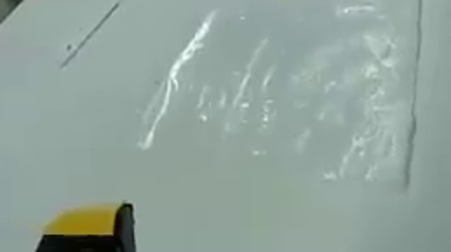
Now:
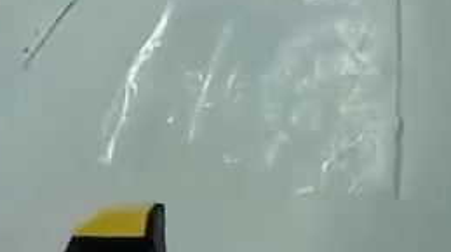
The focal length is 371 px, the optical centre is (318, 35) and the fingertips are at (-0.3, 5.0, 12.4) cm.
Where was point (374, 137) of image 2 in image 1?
[390, 133]
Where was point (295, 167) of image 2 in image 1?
[318, 159]
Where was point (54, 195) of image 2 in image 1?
[84, 182]
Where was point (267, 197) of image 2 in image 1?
[291, 187]
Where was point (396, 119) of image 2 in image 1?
[410, 118]
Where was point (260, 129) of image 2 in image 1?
[288, 125]
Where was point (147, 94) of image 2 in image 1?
[186, 92]
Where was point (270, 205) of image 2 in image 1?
[294, 196]
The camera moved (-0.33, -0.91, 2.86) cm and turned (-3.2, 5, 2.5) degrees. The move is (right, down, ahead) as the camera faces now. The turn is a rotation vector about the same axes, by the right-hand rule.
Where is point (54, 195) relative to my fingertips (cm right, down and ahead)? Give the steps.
Match in image 1: (84, 182)
Lens distortion: too large to triangulate
Depth: about 22.4 cm
Right of the camera: about -21.5 cm
Down from the camera: about 13.1 cm
From the fingertips = (right, down, depth) - fingertips = (-21.5, 13.1, 22.4) - (-0.3, 5.0, 12.4) = (-21.2, 8.1, 10.0) cm
Between the fingers? no
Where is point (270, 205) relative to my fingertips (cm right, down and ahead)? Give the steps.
Match in image 1: (294, 196)
Lens distortion: too large to triangulate
Depth: about 18.8 cm
Right of the camera: about -2.6 cm
Down from the camera: about 9.4 cm
From the fingertips = (right, down, depth) - fingertips = (-2.6, 9.4, 18.8) - (-0.3, 5.0, 12.4) = (-2.3, 4.4, 6.4) cm
Between the fingers? no
